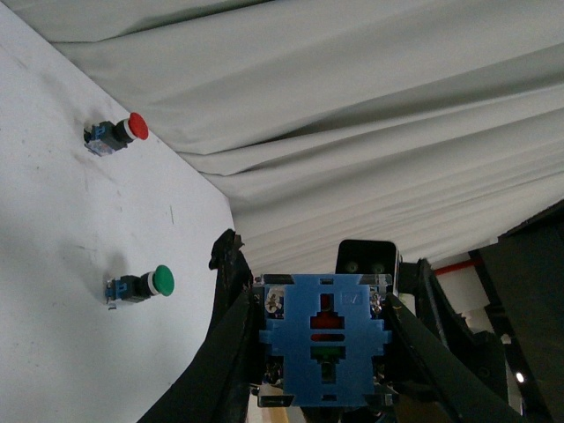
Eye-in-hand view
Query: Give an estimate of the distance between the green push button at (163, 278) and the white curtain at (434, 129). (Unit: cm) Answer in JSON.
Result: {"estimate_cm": 65}
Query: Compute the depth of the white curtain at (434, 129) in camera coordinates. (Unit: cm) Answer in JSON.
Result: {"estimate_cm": 78}
